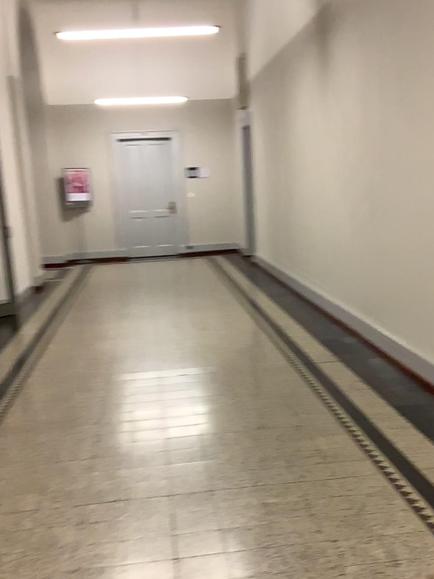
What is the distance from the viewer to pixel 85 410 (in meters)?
4.76

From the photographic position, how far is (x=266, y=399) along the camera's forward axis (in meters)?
4.76

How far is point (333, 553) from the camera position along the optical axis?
2.79m

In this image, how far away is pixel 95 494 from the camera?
3471 mm

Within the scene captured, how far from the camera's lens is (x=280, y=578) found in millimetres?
2634

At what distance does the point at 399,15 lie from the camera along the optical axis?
492 centimetres

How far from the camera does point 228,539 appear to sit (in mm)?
2945

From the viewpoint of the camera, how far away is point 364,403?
4546 millimetres

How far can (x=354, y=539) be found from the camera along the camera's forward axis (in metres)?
2.89
